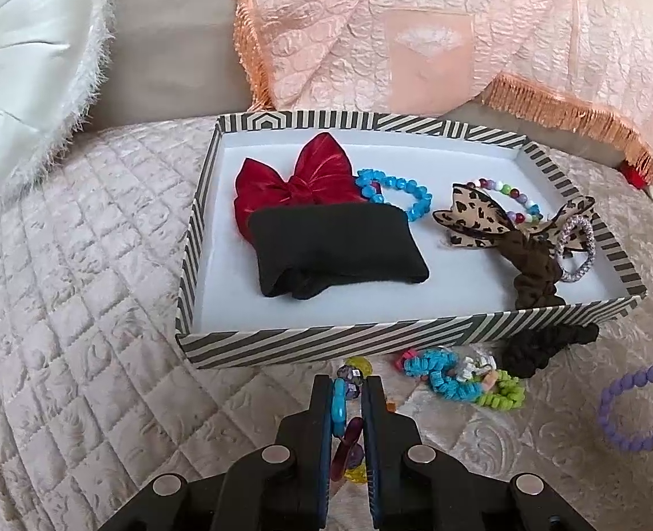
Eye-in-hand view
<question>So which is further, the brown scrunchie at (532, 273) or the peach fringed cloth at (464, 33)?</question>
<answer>The peach fringed cloth.</answer>
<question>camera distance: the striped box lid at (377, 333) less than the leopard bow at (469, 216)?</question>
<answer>Yes.</answer>
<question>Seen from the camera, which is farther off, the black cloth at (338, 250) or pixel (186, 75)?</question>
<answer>Pixel (186, 75).</answer>
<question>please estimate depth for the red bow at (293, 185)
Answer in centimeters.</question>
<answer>Roughly 24.6 cm.</answer>
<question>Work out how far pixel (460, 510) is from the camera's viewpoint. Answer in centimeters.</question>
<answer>Roughly 5.4 cm.</answer>
